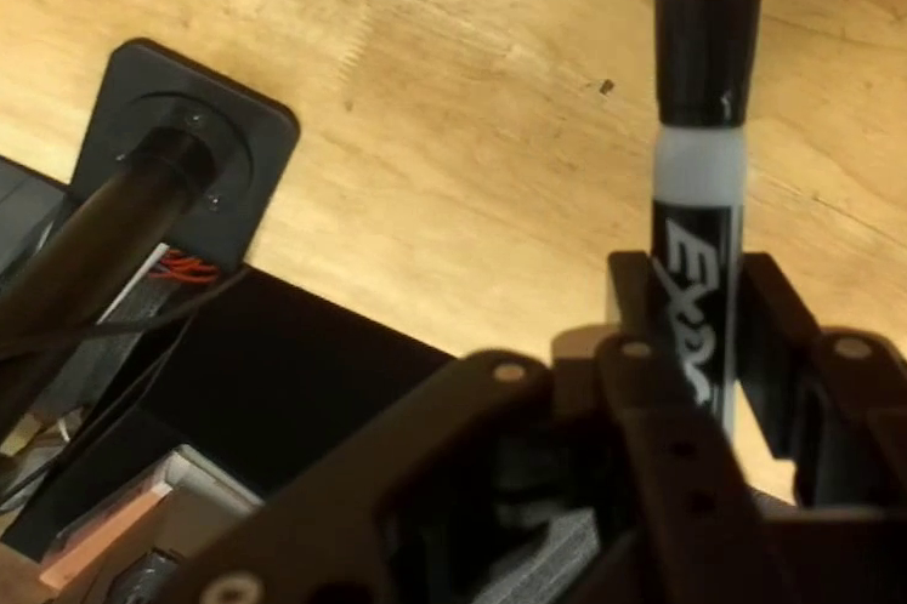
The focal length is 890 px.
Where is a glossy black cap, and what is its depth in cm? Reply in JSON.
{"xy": [704, 13], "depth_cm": 15.4}
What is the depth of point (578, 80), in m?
0.343
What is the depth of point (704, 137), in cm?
15.8
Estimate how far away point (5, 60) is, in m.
0.352
